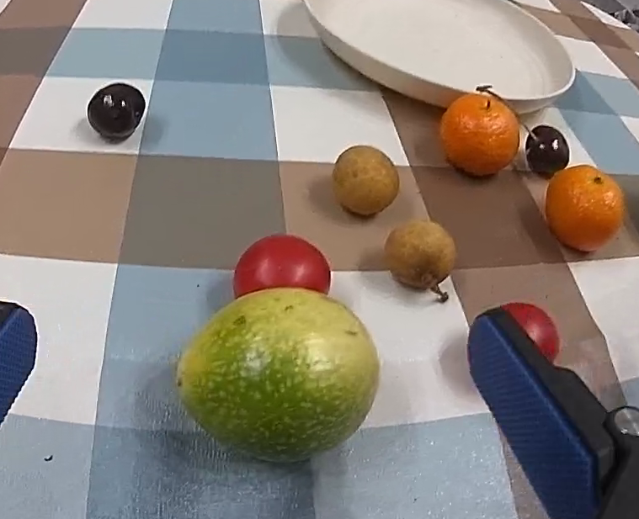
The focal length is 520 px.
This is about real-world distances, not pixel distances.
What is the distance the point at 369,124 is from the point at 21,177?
0.229 metres

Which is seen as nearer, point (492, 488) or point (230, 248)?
point (492, 488)

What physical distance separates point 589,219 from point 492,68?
8.36 inches

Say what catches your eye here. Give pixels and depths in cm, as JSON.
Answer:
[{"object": "dark cherry", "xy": [547, 149], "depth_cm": 33.2}, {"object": "big green speckled fruit", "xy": [279, 373], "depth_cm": 15.5}, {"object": "dark plum", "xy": [115, 111], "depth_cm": 27.7}]

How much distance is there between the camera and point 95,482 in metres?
0.173

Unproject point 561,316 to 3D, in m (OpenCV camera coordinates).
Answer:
(0.134, 0.037, 0.267)

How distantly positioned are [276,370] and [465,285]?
148mm

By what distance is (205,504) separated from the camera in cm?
17.9

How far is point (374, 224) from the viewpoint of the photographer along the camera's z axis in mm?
288

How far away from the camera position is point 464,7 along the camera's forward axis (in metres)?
0.495

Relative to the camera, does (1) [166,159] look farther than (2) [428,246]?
Yes

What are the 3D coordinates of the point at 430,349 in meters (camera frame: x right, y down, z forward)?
(0.053, 0.044, 0.241)

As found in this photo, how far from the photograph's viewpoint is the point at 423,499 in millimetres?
195

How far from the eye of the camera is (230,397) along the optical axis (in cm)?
15.6

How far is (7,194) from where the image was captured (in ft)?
0.820

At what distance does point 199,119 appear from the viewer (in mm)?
320

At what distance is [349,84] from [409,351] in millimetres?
225

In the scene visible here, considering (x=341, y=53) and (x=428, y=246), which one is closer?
(x=428, y=246)
